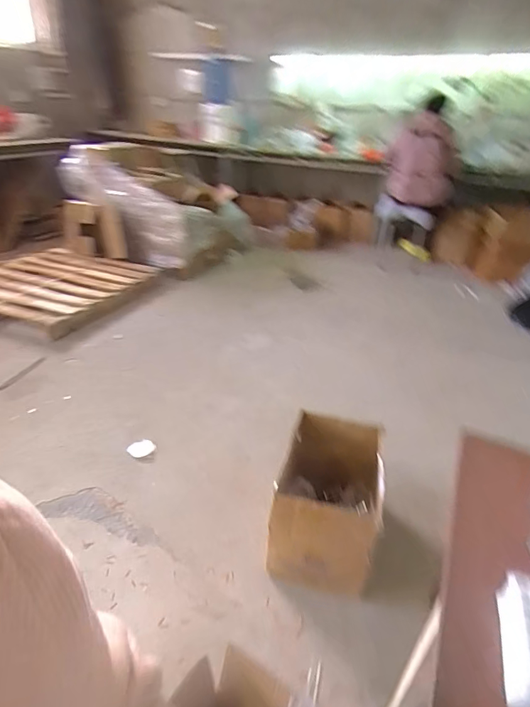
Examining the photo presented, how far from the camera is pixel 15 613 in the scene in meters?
0.186

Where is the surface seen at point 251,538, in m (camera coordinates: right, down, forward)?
(-0.040, 0.552, 1.247)

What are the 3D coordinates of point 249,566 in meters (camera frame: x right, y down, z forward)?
(-0.044, 0.603, 1.186)

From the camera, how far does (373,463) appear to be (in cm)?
128.1

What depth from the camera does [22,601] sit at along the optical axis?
0.624ft

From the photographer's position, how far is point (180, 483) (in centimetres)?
144.9

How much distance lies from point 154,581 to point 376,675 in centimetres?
61.0

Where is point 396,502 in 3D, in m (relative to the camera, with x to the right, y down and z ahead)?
(0.450, 0.510, 1.430)

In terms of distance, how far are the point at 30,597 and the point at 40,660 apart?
0.087ft

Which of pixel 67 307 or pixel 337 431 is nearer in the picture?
pixel 337 431

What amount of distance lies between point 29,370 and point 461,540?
2.140 m

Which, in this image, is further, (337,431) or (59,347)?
(59,347)

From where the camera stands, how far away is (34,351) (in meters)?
2.186

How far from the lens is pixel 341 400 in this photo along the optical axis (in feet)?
6.083

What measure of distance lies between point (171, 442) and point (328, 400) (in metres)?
0.698

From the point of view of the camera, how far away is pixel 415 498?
4.780ft

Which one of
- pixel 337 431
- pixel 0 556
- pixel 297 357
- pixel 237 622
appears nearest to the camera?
pixel 0 556

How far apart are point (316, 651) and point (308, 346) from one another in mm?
1458

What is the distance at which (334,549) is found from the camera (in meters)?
1.068

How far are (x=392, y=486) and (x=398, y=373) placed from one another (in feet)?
2.222

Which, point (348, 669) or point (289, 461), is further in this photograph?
point (289, 461)

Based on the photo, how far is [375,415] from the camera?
1.779 metres

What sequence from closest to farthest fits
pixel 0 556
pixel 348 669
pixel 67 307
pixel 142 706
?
pixel 0 556 → pixel 142 706 → pixel 348 669 → pixel 67 307
